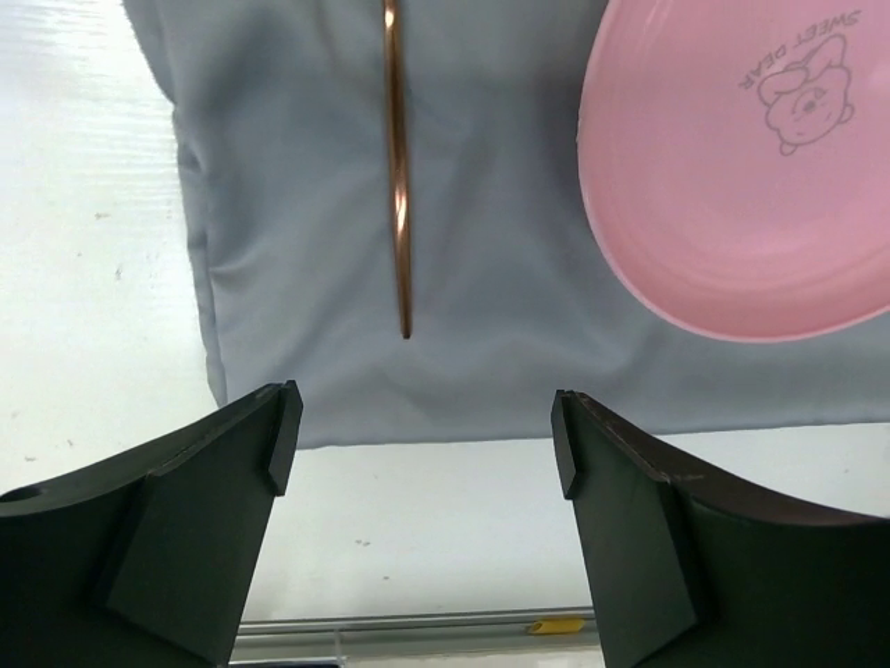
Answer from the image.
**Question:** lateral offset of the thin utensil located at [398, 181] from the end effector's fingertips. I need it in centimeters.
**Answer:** 1.4 centimetres to the left

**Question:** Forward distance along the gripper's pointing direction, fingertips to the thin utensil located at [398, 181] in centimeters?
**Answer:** 10.5 centimetres

